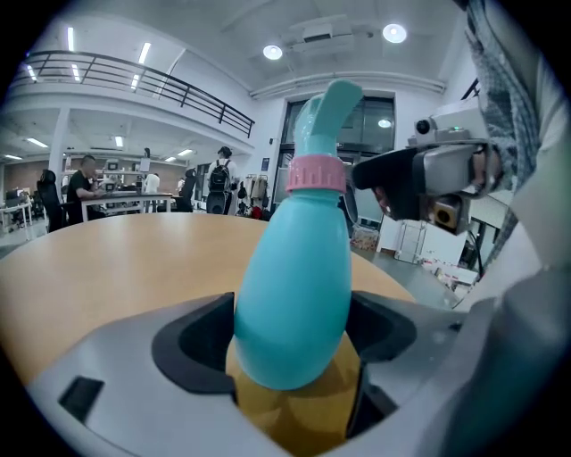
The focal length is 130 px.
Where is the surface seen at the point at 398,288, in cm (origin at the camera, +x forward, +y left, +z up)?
(20.9, -21.9, -12.2)

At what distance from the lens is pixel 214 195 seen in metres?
1.720

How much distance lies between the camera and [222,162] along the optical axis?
1.580 meters

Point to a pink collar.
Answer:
(315, 174)

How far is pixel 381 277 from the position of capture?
25.6 centimetres

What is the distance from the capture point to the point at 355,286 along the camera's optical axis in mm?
219

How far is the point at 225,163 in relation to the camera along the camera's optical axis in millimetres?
1596

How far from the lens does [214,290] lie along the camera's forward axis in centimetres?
15.7

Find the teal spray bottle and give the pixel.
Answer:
[295, 294]

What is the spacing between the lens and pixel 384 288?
21.3 centimetres

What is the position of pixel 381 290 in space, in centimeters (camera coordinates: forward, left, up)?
(20.6, -17.2, -11.6)

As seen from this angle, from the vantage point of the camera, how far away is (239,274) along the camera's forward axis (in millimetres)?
209
